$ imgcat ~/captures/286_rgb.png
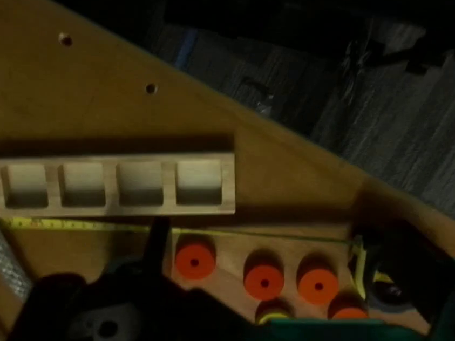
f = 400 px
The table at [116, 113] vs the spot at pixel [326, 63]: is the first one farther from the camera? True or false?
false
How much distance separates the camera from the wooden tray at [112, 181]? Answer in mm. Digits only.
335
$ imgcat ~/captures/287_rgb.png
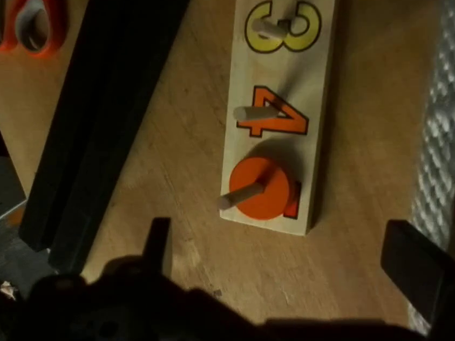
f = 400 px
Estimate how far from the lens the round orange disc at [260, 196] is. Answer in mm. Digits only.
220
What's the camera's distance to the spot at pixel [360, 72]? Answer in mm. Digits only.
207
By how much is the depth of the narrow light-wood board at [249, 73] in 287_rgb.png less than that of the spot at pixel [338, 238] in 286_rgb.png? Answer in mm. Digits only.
133
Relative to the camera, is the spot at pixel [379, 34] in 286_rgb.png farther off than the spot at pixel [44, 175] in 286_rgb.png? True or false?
true
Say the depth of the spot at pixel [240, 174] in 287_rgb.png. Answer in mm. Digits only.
225
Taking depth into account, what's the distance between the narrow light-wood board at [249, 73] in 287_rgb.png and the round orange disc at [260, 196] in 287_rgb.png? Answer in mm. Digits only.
68
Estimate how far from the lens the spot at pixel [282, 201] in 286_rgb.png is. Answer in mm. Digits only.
349
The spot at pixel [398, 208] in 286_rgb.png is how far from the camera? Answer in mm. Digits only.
349
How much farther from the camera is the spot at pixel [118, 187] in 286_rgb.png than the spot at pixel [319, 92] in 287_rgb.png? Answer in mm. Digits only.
131
